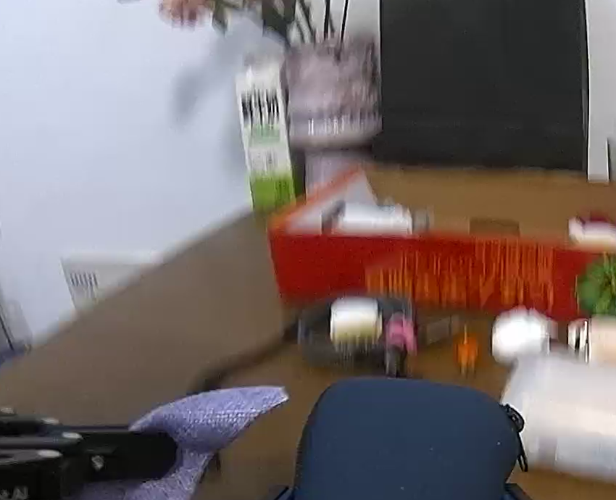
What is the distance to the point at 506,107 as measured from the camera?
58.6 cm

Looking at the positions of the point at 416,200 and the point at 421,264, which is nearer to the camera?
the point at 421,264

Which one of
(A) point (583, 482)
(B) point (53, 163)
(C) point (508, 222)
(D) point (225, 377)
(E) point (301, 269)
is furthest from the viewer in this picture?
(B) point (53, 163)

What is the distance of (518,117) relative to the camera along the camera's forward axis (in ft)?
1.91

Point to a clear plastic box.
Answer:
(583,425)

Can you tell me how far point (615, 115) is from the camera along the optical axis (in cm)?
61.0

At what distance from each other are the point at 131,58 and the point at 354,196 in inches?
25.65

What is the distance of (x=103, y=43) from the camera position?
102.1cm

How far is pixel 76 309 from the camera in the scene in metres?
1.40

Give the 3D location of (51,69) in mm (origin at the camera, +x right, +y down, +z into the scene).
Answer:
(-612, -450, 1128)

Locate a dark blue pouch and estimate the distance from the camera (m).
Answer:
(402, 462), 0.113 m

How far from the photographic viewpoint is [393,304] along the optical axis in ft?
1.33

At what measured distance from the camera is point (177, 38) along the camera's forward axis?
0.93m

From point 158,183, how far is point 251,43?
35.9 cm

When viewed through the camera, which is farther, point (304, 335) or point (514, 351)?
point (304, 335)

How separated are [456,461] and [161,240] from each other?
1070mm

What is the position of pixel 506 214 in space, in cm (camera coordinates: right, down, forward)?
(21.8, -4.5, 57.5)

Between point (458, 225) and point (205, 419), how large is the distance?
44.4cm

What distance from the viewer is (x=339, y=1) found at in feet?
2.16
